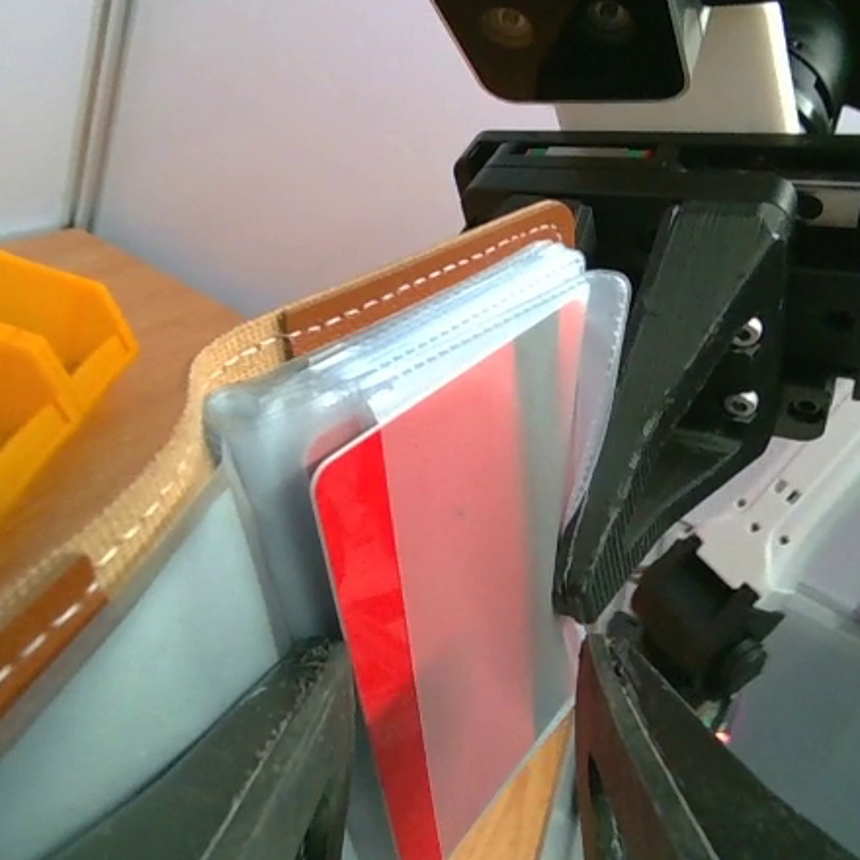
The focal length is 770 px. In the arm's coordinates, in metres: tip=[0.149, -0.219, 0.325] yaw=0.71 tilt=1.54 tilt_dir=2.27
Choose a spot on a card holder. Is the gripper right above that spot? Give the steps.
Card holder: pixel (475, 462)
Where the gripper would land: (411, 770)
Gap right in the picture ~ -0.006 m, ignoring height (the point only appears right of the landing spot because of the viewpoint)
Gap up in the picture ~ 0.017 m
Picture right, in the arm's axes = (cos(yaw), sin(yaw)) = (cos(0.71), sin(0.71)) = (0.758, 0.652)
Picture up, in the arm's axes = (-sin(yaw), cos(yaw)) = (-0.652, 0.758)
Move = gap right * picture right + gap up * picture up = -0.006 * (0.758, 0.652) + 0.017 * (-0.652, 0.758) = (-0.016, 0.009) m
Goal = tip + move = (0.149, -0.219) + (-0.016, 0.009) = (0.133, -0.210) m
Length of the move = sqrt((-0.016)**2 + 0.009**2) = 0.018 m
Lined up (within 0.02 m)? 0.018 < 0.02, so yes
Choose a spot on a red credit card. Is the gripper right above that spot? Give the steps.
Red credit card: pixel (446, 589)
Where the gripper would land: (411, 770)
Gap right in the picture ~ -0.004 m
Gap up in the picture ~ 0.011 m
Picture right, in the arm's axes = (cos(yaw), sin(yaw)) = (cos(0.71), sin(0.71)) = (0.758, 0.652)
Picture up, in the arm's axes = (-sin(yaw), cos(yaw)) = (-0.652, 0.758)
Move = gap right * picture right + gap up * picture up = -0.004 * (0.758, 0.652) + 0.011 * (-0.652, 0.758) = (-0.010, 0.006) m
Goal = tip + move = (0.149, -0.219) + (-0.010, 0.006) = (0.139, -0.213) m
Length of the move = sqrt((-0.010)**2 + 0.006**2) = 0.012 m
Lined up (within 0.02 m)? 0.012 < 0.02, so yes
